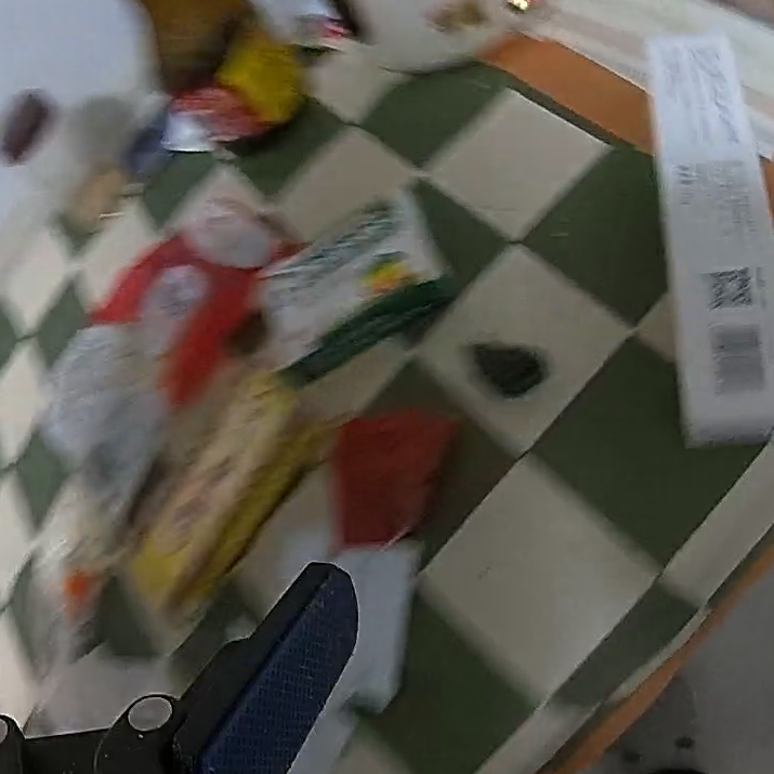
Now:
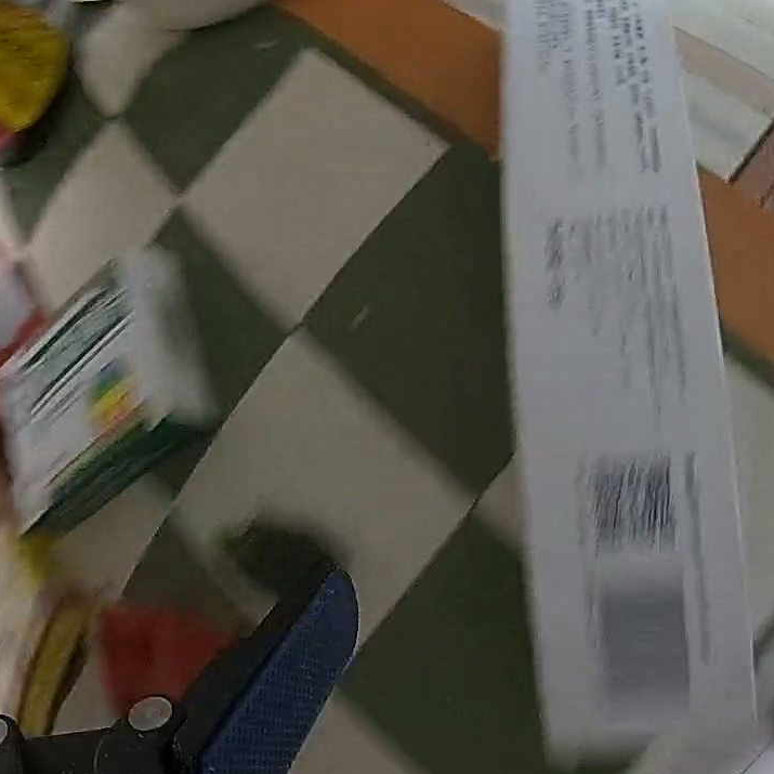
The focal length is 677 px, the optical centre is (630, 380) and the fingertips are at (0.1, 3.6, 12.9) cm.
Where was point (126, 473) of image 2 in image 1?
[381, 329]
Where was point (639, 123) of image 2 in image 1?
[726, 122]
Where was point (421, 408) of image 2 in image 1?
[598, 280]
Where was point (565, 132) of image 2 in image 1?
[686, 122]
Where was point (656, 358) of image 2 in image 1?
[740, 224]
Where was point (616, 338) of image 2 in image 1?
[718, 215]
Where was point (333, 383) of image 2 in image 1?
[540, 269]
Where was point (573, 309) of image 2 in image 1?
[695, 203]
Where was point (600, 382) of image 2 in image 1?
[709, 236]
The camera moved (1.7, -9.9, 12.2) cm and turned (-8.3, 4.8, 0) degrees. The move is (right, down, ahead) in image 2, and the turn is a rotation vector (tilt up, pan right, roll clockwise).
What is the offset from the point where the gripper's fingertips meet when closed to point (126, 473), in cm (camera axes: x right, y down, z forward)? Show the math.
In image 1: (381, 329)
Lens distortion: too large to triangulate
Estimated depth ≈ 17.5 cm
Right of the camera ≈ -16.6 cm
Down from the camera ≈ 3.1 cm
Offset = (right, down, depth) - fingertips = (-16.6, 3.1, 17.5) - (0.1, 3.6, 12.9) = (-16.7, -0.5, 4.6) cm
Would closing now pinch that exact spot? no
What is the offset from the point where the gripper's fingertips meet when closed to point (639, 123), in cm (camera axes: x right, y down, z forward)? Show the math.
In image 1: (726, 122)
Lens distortion: too large to triangulate
Estimated depth ≈ 14.7 cm
Right of the camera ≈ 0.2 cm
Down from the camera ≈ -5.9 cm
Offset = (right, down, depth) - fingertips = (0.2, -5.9, 14.7) - (0.1, 3.6, 12.9) = (0.1, -9.5, 1.8) cm
Would closing now pinch that exact spot? no
